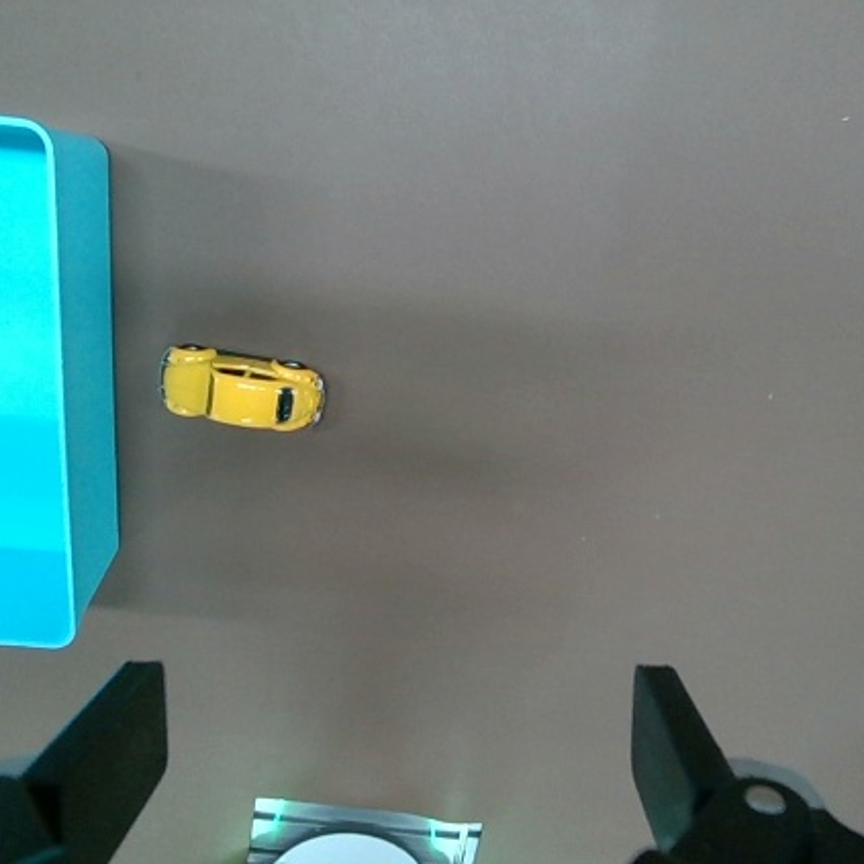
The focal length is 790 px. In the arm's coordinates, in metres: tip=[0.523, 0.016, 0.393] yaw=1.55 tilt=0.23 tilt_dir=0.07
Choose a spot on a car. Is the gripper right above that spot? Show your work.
Car: pixel (242, 389)
Where the gripper would land: (423, 291)
Gap right in the image ≈ -0.121 m
Gap up in the image ≈ -0.056 m
Image right, in the arm's axes = (cos(yaw), sin(yaw)) = (cos(1.55), sin(1.55)) = (0.021, 1.000)
Image up, in the arm's axes = (-sin(yaw), cos(yaw)) = (-1.000, 0.021)
Move = gap right × image right + gap up × image up = -0.121 × (0.021, 1.000) + (-0.056) × (-1.000, 0.021) = (0.053, -0.122) m
New position = tip + move = (0.523, 0.016) + (0.053, -0.122) = (0.576, -0.106) m
Length of the move = √(0.053² + (-0.122)²) = 0.133 m
Lined up (within 0.02 m)? 0.133 ≥ 0.02, so no
